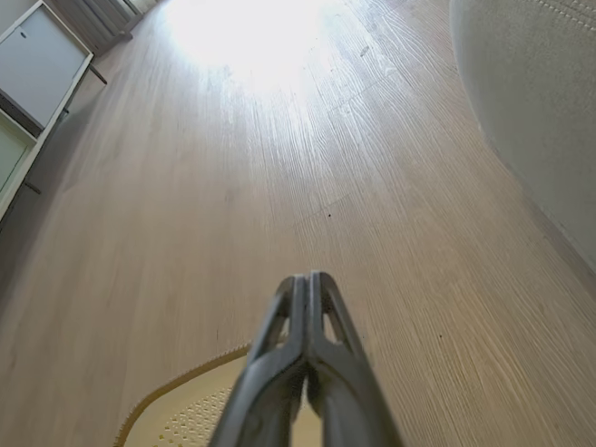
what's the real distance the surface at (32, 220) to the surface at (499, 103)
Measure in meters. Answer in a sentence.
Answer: A string stretched from the surface at (32, 220) to the surface at (499, 103) would measure 1.86 m.
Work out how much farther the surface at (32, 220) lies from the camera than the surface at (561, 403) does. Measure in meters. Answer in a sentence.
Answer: With the surface at (561, 403) set to zero depth, the surface at (32, 220) sits at 1.35 m.
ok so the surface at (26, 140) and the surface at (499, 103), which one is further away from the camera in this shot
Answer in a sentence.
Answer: When the surface at (26, 140) and the surface at (499, 103) are compared by camera distance, the farther is the surface at (26, 140).
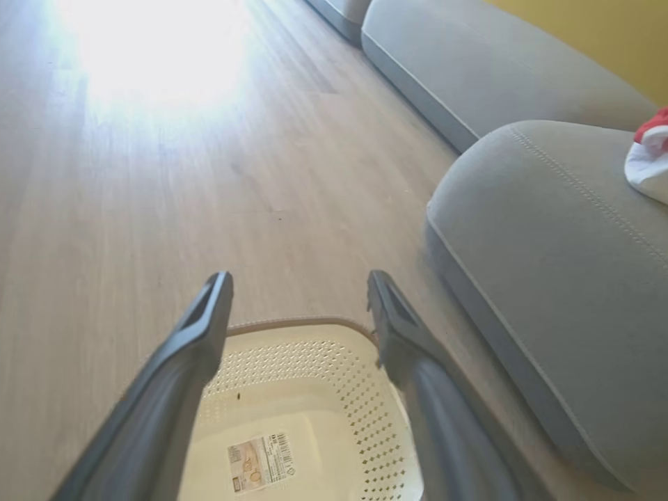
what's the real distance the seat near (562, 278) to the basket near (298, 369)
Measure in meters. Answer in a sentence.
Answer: A string stretched from the seat near (562, 278) to the basket near (298, 369) would measure 0.40 m.
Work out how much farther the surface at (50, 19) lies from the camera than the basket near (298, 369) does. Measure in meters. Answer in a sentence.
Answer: With the basket near (298, 369) set to zero depth, the surface at (50, 19) sits at 0.53 m.
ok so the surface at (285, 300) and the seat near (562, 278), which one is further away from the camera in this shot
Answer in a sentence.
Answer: When the surface at (285, 300) and the seat near (562, 278) are compared by camera distance, the farther is the surface at (285, 300).
